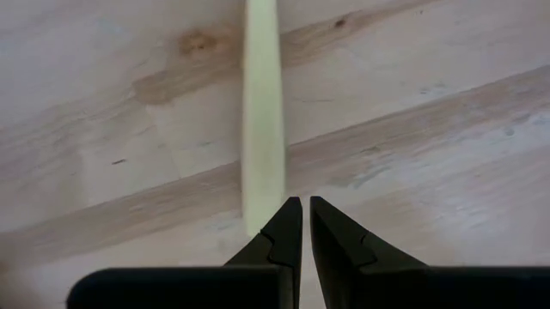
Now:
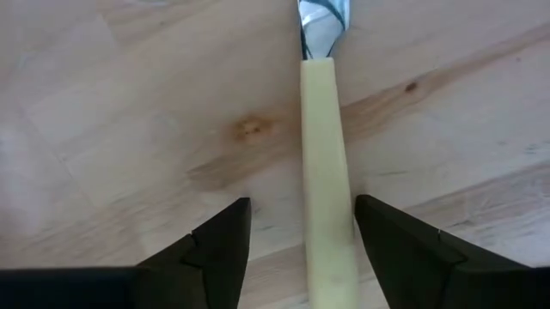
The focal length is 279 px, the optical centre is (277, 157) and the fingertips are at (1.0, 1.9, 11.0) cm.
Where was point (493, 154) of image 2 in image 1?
[395, 93]
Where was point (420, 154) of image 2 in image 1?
[340, 86]
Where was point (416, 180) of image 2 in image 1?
[333, 109]
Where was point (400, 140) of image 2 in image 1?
[325, 71]
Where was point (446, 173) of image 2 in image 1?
[357, 105]
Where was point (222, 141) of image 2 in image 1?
[168, 54]
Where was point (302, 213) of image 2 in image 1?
[237, 132]
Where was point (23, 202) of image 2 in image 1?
out of view
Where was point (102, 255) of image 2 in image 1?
[33, 167]
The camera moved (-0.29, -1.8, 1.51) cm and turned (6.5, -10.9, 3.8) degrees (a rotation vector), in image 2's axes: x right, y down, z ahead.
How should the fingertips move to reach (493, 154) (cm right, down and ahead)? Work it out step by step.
Match in image 1: (395, 93)
Lens distortion: small
With the camera's turn undone = (395, 93) rotated by (-6.5, 10.9, -3.8) degrees = (456, 111)
Parallax in y = 111 - 154 = -43 px
Pixels from centre = 111 - 157 = -46 px
Depth = (focal length * move down - pixels from centre * move ahead) / parallax = (279 * (-1.8) - (-46) * 1.51) / (-43) = (-502.2 - (-69.46)) / (-43) = -432.74 / (-43) = 10.1 cm
Right of the camera ≈ 8.0 cm
Down from the camera ≈ -0.1 cm
Offset = (right, down, depth) - fingertips = (8.0, -0.1, 10.1) - (1.0, 1.9, 11.0) = (7.0, -2.0, -0.9) cm
Between the fingers? no
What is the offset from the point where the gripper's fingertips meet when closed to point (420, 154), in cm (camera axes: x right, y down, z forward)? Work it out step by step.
Match in image 1: (340, 86)
Lens distortion: small
With the camera's turn undone = (340, 86) rotated by (-6.5, 10.9, -3.8) degrees = (393, 110)
Parallax in y = 110 - 154 = -44 px
Pixels from centre = 110 - 157 = -47 px
Depth = (focal length * move down - pixels from centre * move ahead) / parallax = (279 * (-1.8) - (-47) * 1.51) / (-44) = (-502.2 - (-70.97)) / (-44) = -431.23 / (-44) = 9.8 cm
Right of the camera = (x - centre x) * depth / focal length = (420 - 277) * 9.8 / 279 = 5.0 cm
Down from the camera = (y - centre y) * depth / focal length = (154 - 157) * 9.8 / 279 = -0.1 cm
Offset = (right, down, depth) - fingertips = (5.0, -0.1, 9.8) - (1.0, 1.9, 11.0) = (4.0, -2.0, -1.2) cm
Between the fingers? no
